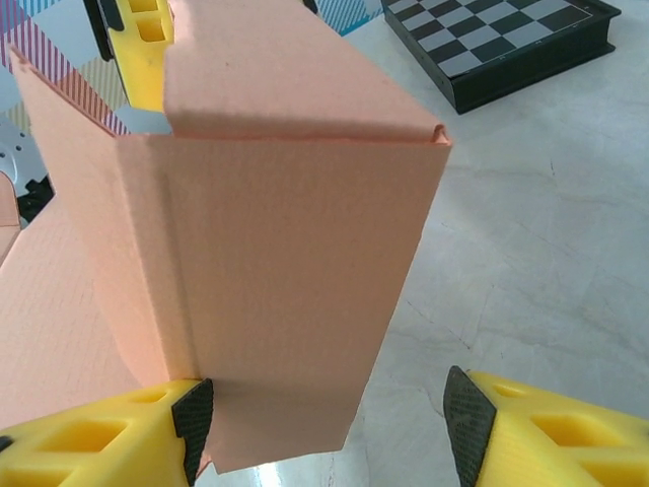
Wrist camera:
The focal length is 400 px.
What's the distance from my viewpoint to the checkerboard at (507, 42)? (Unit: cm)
46 cm
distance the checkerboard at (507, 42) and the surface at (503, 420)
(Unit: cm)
51 cm
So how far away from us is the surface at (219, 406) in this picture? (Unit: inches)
4 in
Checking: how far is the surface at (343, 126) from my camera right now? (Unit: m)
0.06 m
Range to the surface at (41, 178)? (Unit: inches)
18 in
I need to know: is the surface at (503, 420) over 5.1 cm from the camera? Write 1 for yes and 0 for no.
1
